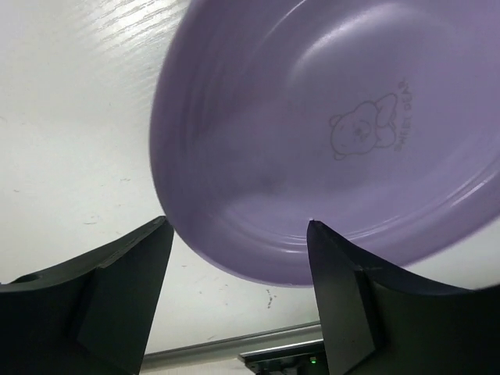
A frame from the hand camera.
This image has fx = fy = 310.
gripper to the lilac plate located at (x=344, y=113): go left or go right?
Easy: right.
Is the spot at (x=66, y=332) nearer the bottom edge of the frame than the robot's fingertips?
Yes.
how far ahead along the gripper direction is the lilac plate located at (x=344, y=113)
About 0.044 m along the axis.
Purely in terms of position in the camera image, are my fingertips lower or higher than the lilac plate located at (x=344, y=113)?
The fingertips are lower in the camera image.
